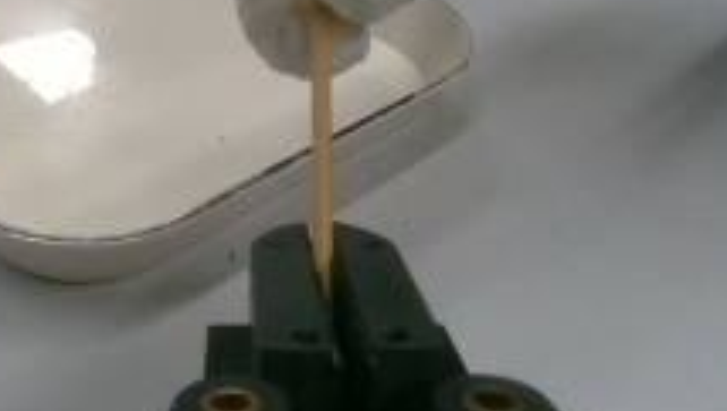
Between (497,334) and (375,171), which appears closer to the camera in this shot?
(497,334)

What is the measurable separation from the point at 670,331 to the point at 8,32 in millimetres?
177

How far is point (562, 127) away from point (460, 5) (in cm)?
6.9

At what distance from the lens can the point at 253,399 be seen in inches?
2.61

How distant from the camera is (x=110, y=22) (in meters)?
0.202

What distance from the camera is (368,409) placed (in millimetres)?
74

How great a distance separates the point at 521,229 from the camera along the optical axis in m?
0.186

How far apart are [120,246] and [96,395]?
0.087 ft

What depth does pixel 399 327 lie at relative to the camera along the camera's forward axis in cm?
7.8

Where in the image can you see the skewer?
[321, 93]

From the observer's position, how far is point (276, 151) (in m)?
0.179

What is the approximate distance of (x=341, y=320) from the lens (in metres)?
0.086

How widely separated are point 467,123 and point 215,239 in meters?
0.088

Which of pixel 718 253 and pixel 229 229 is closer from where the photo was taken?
pixel 229 229

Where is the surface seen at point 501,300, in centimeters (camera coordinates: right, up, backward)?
(2.9, -2.1, -16.6)

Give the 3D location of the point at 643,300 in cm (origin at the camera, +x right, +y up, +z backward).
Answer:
(6.2, -2.2, -17.8)

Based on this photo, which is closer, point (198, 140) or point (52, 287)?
point (52, 287)

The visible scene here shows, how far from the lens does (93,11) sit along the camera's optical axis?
20.4 centimetres
